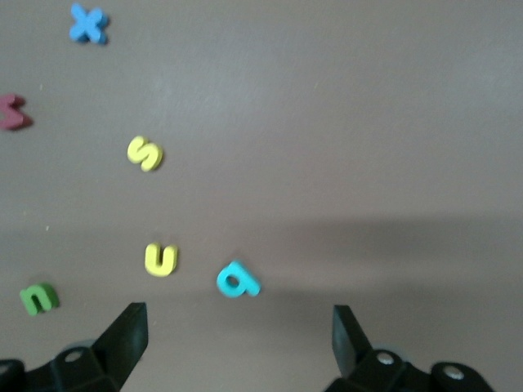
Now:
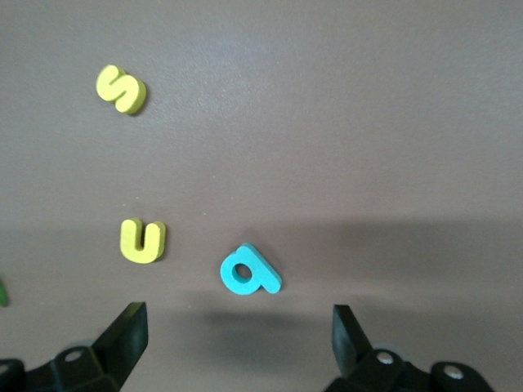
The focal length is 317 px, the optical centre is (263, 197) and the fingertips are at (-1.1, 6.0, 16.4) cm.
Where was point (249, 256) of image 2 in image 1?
[237, 269]
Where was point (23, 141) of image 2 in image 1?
[71, 190]
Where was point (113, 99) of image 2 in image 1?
[139, 161]
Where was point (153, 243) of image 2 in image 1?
[168, 261]
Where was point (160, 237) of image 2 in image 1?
[174, 256]
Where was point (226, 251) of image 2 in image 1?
[221, 265]
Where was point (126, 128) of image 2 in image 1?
[148, 180]
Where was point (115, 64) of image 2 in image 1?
[141, 134]
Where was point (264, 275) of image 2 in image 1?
[248, 283]
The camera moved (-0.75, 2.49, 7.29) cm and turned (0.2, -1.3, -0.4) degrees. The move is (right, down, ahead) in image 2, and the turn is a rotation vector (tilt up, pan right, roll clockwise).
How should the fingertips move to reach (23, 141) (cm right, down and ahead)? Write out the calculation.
In image 1: (71, 190)
Lens distortion: small
Without the rotation = (71, 190) rotated by (-0.2, 1.3, 0.4) degrees = (81, 190)
Shift in x = 81 − 23 = 58 px
Pixels from centre = 81 − 263 = -182 px
Depth = (focal length × move right − pixels from centre × move ahead) ÷ shift = (317 × (-0.75) − (-182) × 7.29) ÷ 58 = (-237.75 − (-1326.78)) ÷ 58 = 1089.03 ÷ 58 = 18.8 cm
Right of the camera ≈ -14.4 cm
Down from the camera ≈ -3.3 cm
Offset = (right, down, depth) − fingertips = (-14.4, -3.3, 18.8) − (-1.1, 6.0, 16.4) = (-13.3, -9.3, 2.4) cm
Would the fingertips close on that exact spot? no
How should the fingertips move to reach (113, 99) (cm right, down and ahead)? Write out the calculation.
In image 1: (139, 161)
Lens distortion: small
Without the rotation = (139, 161) rotated by (-0.2, 1.3, 0.4) degrees = (148, 162)
Shift in y = 162 − 99 = 63 px
Pixels from centre = 162 − 197 = -35 px
Depth = (focal length × move down − pixels from centre × move ahead) ÷ shift = (317 × 2.49 − (-35) × 7.29) ÷ 63 = (789.33 − (-255.15)) ÷ 63 = 1044.48 ÷ 63 = 16.6 cm
Right of the camera = (x − centre x) × depth ÷ focal length = (113 − 263) × 16.6 ÷ 317 = -7.9 cm
Down from the camera = (y − centre y) × depth ÷ focal length = (99 − 197) × 16.6 ÷ 317 = -5.1 cm
Offset = (right, down, depth) − fingertips = (-7.9, -5.1, 16.6) − (-1.1, 6.0, 16.4) = (-6.8, -11.1, 0.2) cm
Would the fingertips close on that exact spot? no
